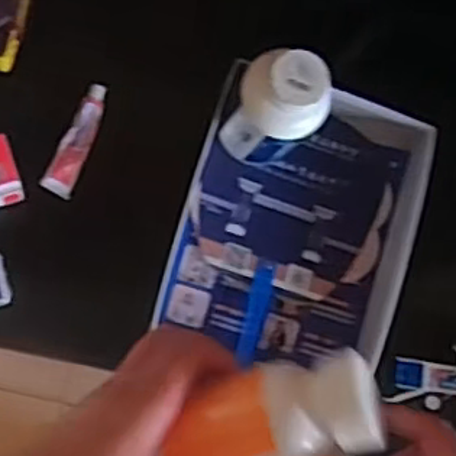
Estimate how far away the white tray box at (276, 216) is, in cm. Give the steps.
Opposite edges: (340, 91), (258, 360)
True size ≈ 25.8 cm
Apparent size = √((340 - 258)² + (360 - 91)²) = 281 px
Focal length ≈ 810 px
Distance from the camera = focal length · true size / apparent size = 810 · 25.8 / 281 = 74.4 cm
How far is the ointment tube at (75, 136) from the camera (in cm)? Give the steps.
Opposite edges: (105, 87), (52, 194)
True size ≈ 10.9 cm
Apparent size = √((105 - 52)² + (194 - 87)²) = 119 px
Distance from the camera = focal length · true size / apparent size = 810 · 10.9 / 119 = 74.2 cm
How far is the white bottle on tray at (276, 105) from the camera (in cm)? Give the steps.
Opposite edges: (229, 116), (328, 116)
True size ≈ 8.4 cm
Apparent size = 328 - 229 = 99 px
Distance from the camera = focal length · true size / apparent size = 810 · 8.4 / 99 = 68.7 cm
